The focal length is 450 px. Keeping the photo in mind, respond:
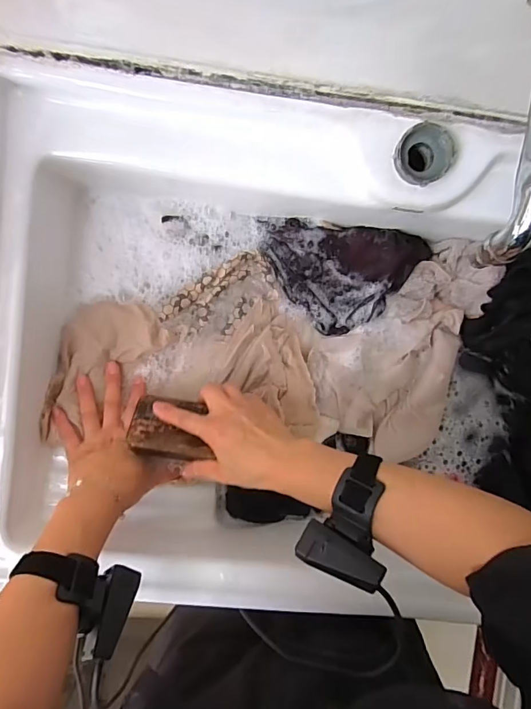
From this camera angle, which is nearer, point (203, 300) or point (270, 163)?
point (270, 163)

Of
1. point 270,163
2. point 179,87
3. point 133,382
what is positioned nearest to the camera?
point 179,87

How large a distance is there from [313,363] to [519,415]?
0.869 feet

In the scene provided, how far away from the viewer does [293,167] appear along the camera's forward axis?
453 mm

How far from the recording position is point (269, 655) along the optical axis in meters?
0.446

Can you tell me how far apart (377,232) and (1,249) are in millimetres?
382

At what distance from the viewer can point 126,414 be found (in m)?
0.490

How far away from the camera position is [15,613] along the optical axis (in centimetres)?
31.0

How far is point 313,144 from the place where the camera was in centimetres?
42.5

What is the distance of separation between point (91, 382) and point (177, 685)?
0.318 m

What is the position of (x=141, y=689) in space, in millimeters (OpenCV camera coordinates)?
(-121, 326, 437)

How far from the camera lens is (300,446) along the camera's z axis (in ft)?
1.343

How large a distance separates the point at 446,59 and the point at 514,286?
9.58 inches

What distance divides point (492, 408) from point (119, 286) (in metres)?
0.474

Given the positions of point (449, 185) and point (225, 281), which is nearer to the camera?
point (449, 185)

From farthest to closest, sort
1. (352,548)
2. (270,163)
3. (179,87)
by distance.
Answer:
(270,163) > (179,87) > (352,548)

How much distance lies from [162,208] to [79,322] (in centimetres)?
15.7

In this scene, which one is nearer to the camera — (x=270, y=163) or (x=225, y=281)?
(x=270, y=163)

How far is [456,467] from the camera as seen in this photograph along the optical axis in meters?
0.556

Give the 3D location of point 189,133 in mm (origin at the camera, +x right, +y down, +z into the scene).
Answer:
(-76, -221, 449)

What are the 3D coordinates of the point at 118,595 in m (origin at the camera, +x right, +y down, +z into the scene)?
(-0.125, 0.205, 0.381)

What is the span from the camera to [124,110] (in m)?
0.429

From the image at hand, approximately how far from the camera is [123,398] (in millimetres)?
509
